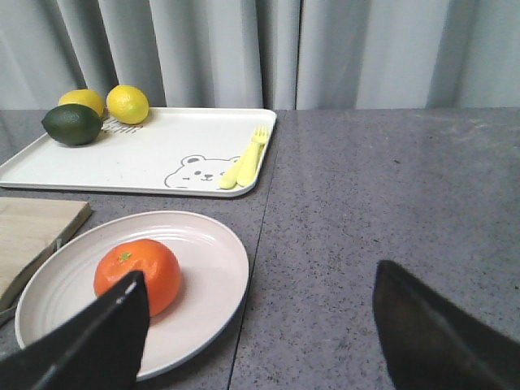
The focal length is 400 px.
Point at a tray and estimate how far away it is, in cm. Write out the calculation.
Pixel: (175, 153)
Endpoints: (23, 149), (264, 153)
Span in the image = √((264 - 23)² + (153 - 149)²) = 241 px
Actual span ≈ 37.4 cm
Distance = focal length × actual span / span in the image = 400 × 37.4 / 241 = 62.1 cm
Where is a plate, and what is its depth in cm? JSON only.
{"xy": [210, 252], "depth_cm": 40.9}
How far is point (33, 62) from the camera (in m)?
0.750
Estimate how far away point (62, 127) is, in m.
0.610
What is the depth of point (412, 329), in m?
0.090
